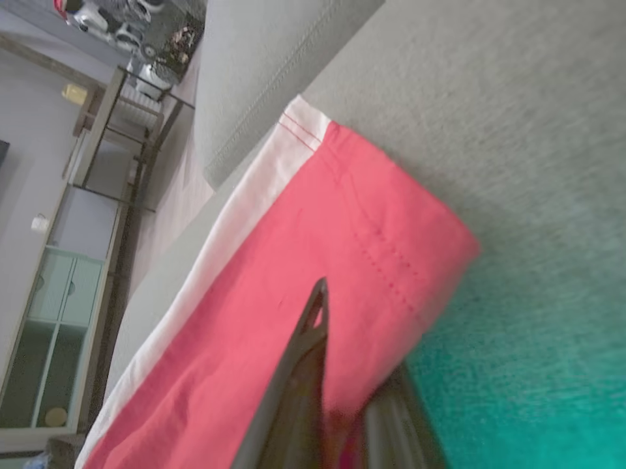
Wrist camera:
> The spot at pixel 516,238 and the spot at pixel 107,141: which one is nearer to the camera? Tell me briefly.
Pretty sure it's the spot at pixel 516,238.
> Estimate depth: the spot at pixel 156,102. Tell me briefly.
It's about 3.3 meters away.
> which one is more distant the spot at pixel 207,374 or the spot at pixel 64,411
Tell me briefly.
That's the spot at pixel 64,411.
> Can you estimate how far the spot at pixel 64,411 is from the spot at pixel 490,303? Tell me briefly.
Best guess: 2.3 meters.
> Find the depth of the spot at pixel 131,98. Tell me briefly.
3.0 meters from the camera.
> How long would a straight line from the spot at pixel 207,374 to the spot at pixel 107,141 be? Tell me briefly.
It's about 3.0 meters.
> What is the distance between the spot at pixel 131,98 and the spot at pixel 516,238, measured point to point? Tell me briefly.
About 3.6 meters apart.
